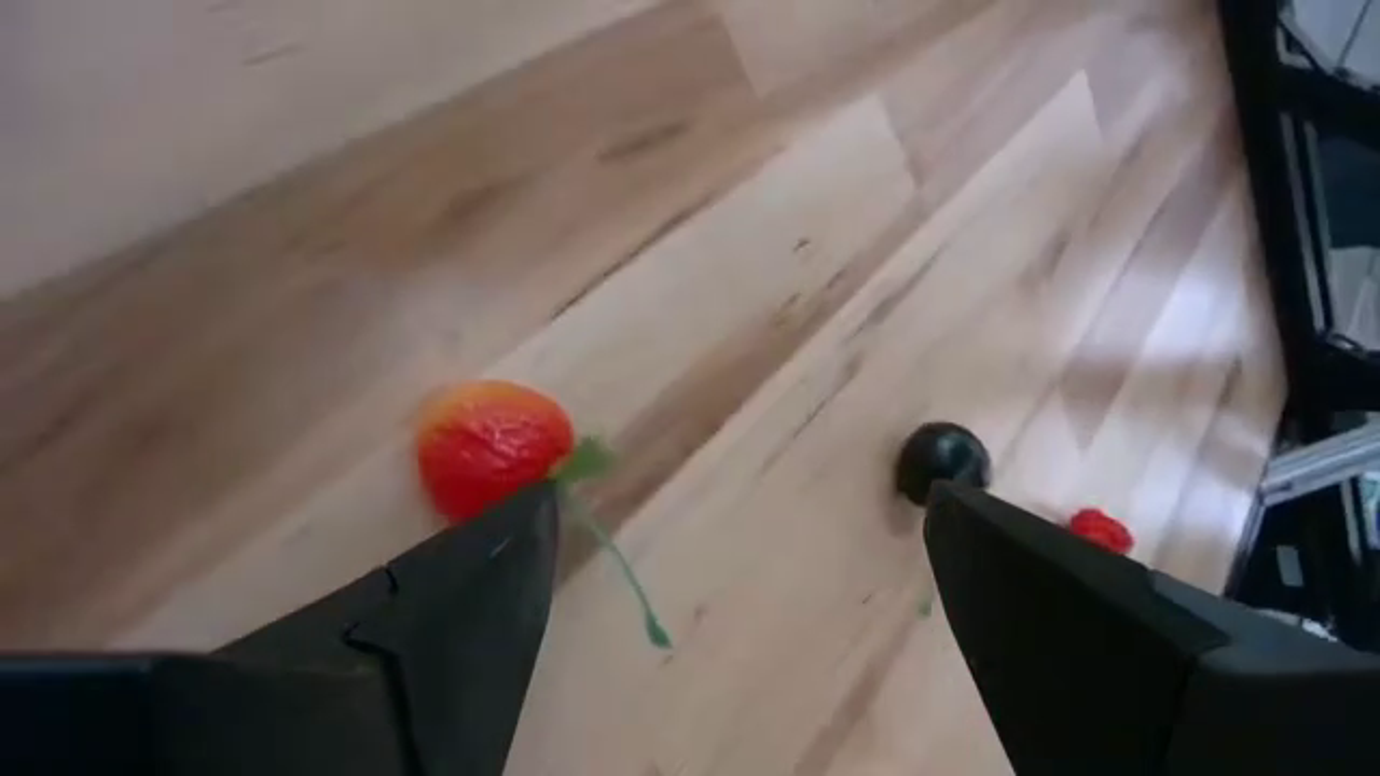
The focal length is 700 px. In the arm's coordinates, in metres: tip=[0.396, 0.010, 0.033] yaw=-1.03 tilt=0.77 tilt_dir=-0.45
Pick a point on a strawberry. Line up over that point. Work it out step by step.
Strawberry: at (497, 434)
Where the gripper would land: (603, 494)
Error right in the image ≈ -0.030 m
Error up in the image ≈ 0.014 m
Image right, in the arm's axes = (cos(yaw), sin(yaw)) = (cos(-1.03), sin(-1.03)) = (0.515, -0.857)
Image up, in the arm's axes = (-sin(yaw), cos(yaw)) = (0.857, 0.515)
Move = error right · image right + error up · image up = -0.030 · (0.515, -0.857) + 0.014 · (0.857, 0.515) = (-0.003, 0.033) m
Goal = tip + move = (0.396, 0.010) + (-0.003, 0.033) = (0.393, 0.043) m
Length of the move = √((-0.003)² + 0.033²) = 0.033 m
Lined up already (within 0.02 m)? 0.033 ≥ 0.02, so no
